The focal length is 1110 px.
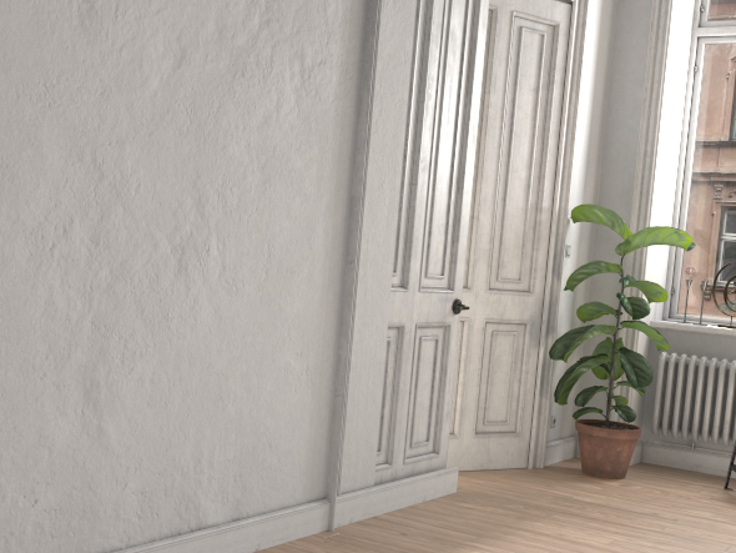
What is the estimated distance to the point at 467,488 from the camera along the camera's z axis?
5984mm

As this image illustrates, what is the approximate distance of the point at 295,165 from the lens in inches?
174

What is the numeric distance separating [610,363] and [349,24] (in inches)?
120

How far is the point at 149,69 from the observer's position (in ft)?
12.1

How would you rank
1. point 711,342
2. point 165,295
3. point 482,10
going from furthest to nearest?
point 711,342 → point 482,10 → point 165,295

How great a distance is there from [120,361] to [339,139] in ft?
4.97

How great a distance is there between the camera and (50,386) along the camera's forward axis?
11.2ft

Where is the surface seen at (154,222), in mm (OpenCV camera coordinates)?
(-729, -182, 3750)

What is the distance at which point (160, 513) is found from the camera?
3.89 metres

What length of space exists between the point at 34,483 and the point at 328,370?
1649mm

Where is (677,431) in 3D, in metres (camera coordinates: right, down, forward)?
(1.98, 0.99, 7.14)

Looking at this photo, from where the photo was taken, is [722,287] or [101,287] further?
[722,287]

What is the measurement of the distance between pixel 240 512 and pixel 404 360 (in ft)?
4.50

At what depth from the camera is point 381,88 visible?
16.2 feet

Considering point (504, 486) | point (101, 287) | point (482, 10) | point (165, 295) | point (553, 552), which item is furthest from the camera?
point (504, 486)

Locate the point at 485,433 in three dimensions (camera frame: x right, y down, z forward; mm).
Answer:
(699, 935, 6573)

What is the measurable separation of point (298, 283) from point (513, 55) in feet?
8.65

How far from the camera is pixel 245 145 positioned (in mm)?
4141

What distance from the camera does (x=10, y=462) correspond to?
329 cm

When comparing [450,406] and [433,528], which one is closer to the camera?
[433,528]

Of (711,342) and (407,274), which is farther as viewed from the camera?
(711,342)

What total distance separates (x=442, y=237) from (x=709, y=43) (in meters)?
2.98

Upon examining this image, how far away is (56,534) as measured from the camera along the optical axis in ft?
11.4
